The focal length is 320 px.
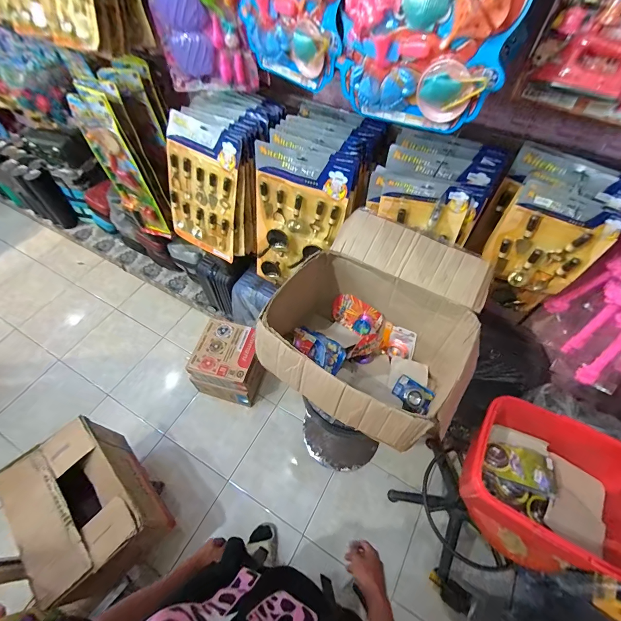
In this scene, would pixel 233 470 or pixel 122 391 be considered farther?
pixel 122 391

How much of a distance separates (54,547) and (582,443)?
1.543 metres

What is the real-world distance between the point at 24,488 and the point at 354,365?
3.755ft

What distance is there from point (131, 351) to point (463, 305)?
6.039 ft

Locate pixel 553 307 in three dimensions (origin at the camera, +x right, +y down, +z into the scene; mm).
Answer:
(753, -10, 982)

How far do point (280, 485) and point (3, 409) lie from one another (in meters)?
1.519

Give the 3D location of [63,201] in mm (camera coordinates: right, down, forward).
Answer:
(-1727, -760, 2224)

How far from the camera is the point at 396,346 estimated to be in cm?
101.8

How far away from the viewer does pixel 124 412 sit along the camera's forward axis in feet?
5.540

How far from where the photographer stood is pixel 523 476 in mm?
829

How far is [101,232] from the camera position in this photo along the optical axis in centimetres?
233.6

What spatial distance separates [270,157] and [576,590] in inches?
62.83

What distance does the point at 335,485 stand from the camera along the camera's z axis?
146.8 cm

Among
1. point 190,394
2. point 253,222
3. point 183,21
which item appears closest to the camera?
point 183,21

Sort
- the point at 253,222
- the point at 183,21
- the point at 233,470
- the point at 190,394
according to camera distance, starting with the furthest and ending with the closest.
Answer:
1. the point at 190,394
2. the point at 233,470
3. the point at 253,222
4. the point at 183,21

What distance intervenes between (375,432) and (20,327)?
2283 millimetres

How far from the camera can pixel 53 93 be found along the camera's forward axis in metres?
1.295

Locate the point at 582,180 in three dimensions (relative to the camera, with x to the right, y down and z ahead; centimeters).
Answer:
(62.2, -29.8, 72.6)

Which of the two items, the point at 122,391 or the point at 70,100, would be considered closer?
the point at 70,100

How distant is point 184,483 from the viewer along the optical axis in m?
1.507

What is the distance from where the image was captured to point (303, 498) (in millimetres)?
1453

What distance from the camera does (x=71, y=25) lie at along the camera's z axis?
29.77 inches
